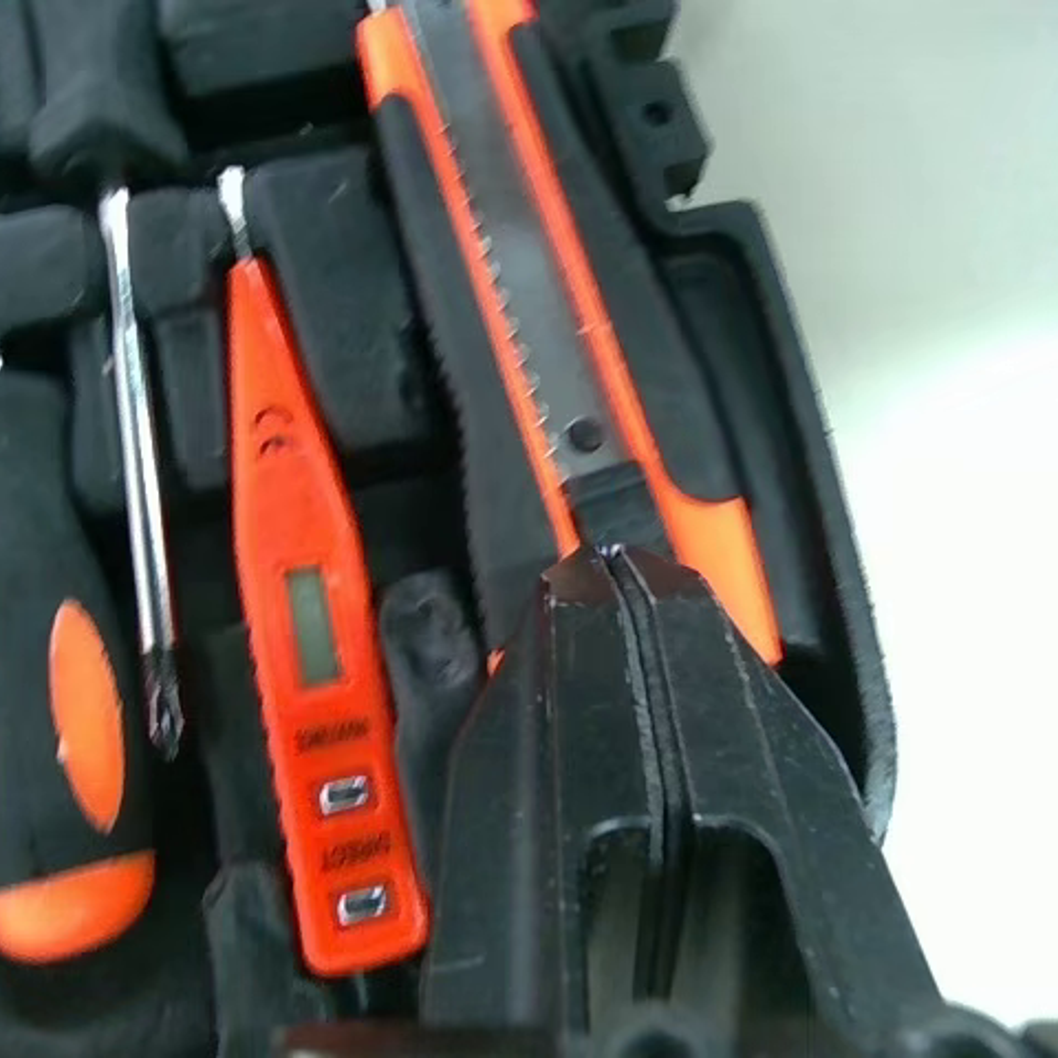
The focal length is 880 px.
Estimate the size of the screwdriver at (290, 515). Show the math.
Actual size ≈ 12.3 cm
Opposite edges: (228, 171), (372, 969)
Size in the image = √((372 − 228)² + (969 − 171)²) = 811 px
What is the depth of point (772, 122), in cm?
16.7
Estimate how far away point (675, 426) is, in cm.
12.1
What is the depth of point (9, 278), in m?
0.135
